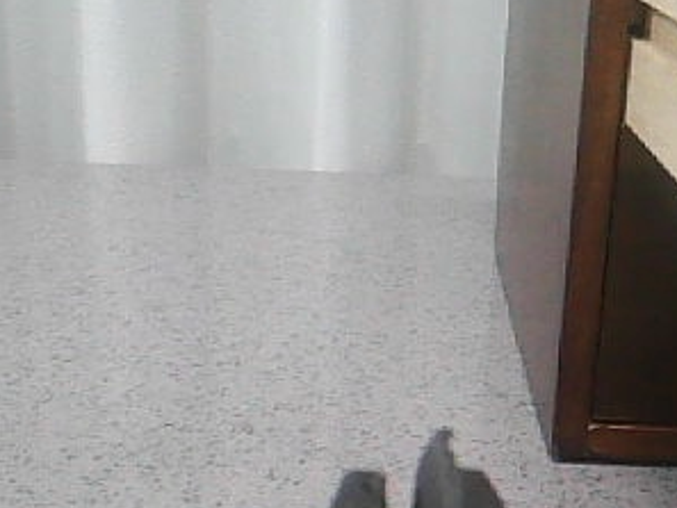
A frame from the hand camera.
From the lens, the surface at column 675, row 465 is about 36.3 centimeters away.
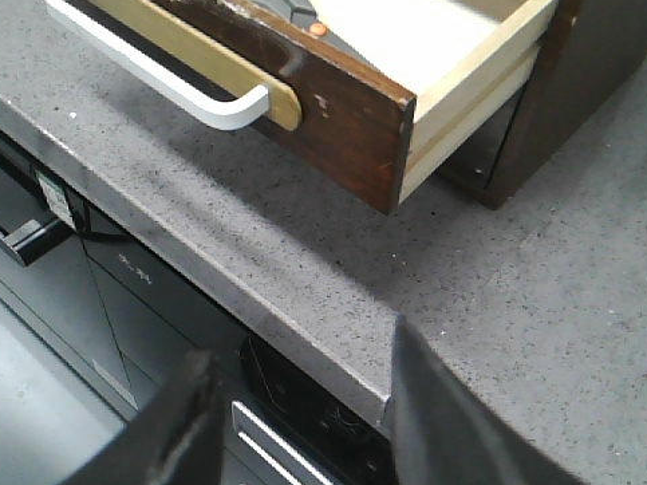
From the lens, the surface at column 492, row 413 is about 8.8 centimeters away.
